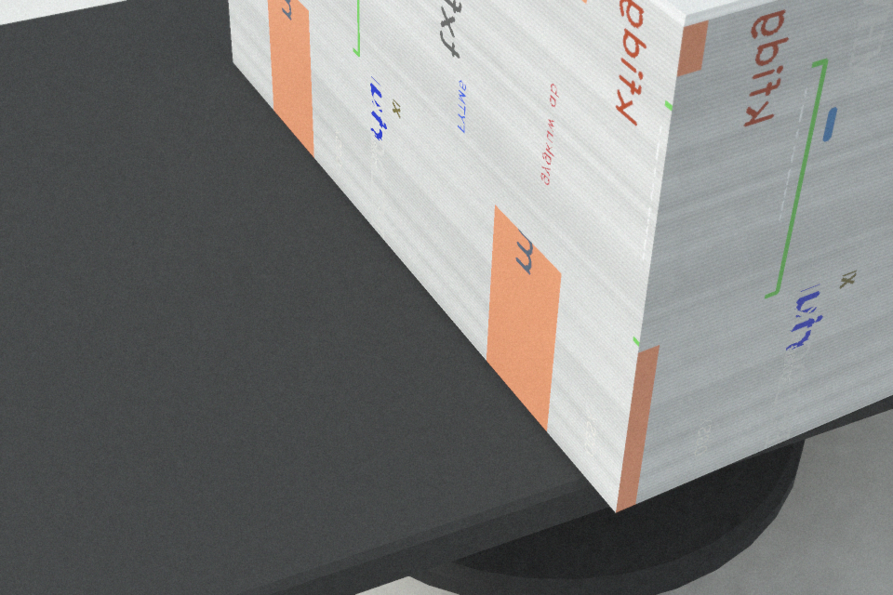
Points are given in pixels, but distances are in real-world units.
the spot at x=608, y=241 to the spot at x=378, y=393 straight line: 0.054 meters.
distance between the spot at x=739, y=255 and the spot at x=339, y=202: 0.093 meters.
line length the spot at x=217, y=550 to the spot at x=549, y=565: 0.096 meters.
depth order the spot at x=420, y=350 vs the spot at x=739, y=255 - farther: The spot at x=420, y=350.
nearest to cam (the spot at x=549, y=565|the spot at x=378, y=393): The spot at x=378, y=393.
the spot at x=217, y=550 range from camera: 0.206 meters.
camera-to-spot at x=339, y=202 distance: 0.266 meters.
